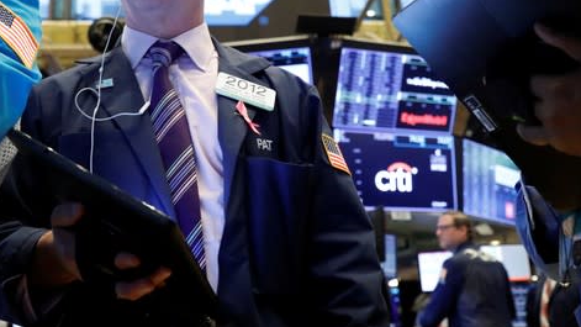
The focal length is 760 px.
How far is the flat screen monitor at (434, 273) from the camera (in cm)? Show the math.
Edge pixels: (430, 251), (430, 292)
Real size ≈ 33.7 cm
Apparent size = 292 - 251 = 41 px
Distance from the camera = focal length · real size / apparent size = 760 · 33.7 / 41 = 624.7 cm
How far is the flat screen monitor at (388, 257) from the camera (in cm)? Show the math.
Edge pixels: (388, 233), (388, 280)
Real size ≈ 34.0 cm
Apparent size = 280 - 233 = 47 px
Distance from the camera = focal length · real size / apparent size = 760 · 34.0 / 47 = 549.8 cm
